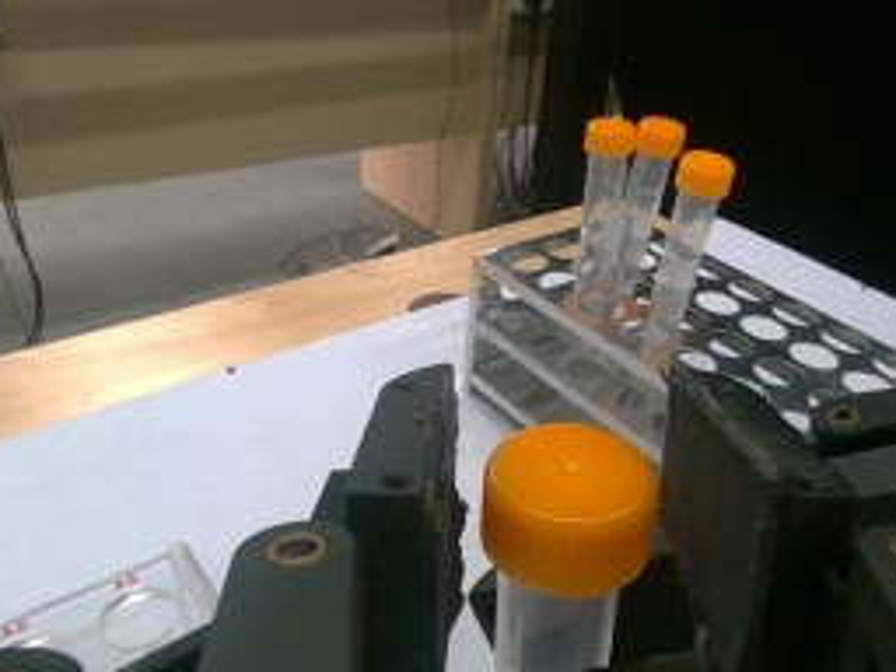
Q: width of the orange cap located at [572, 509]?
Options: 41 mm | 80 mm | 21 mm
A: 21 mm
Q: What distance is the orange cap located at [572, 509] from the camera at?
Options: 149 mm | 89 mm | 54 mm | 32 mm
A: 89 mm
